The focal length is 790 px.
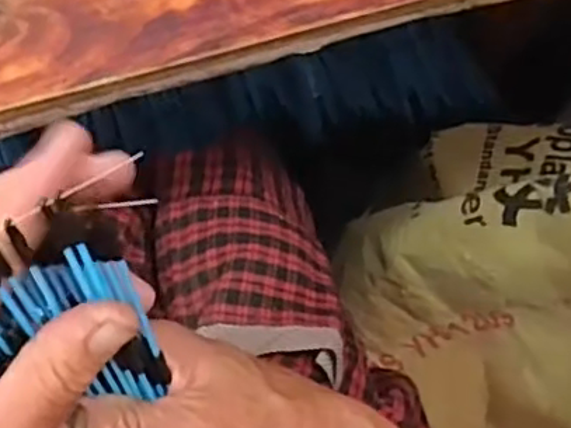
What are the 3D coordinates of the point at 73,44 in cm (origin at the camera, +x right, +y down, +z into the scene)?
(-10.2, -8.1, 36.8)

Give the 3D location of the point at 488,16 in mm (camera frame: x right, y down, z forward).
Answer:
(250, -246, 991)

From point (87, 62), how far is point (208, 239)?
0.661ft

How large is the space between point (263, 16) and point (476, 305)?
0.503 meters

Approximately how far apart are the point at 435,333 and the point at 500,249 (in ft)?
0.682

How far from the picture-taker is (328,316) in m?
0.519

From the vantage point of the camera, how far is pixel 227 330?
0.498m

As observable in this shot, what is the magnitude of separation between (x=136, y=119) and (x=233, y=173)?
0.424m

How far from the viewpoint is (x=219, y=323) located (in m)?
0.503

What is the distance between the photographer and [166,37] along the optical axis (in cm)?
37.1

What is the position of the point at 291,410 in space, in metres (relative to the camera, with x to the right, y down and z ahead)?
(0.002, 0.075, 0.306)

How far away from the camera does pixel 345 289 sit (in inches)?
36.12

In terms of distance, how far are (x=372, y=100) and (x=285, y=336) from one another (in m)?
0.537

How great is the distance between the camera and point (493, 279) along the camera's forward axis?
0.732 m

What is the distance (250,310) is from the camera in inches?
20.09

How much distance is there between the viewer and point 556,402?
830 millimetres

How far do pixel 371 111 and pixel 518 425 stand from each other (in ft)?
1.287

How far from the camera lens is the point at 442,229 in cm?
75.8
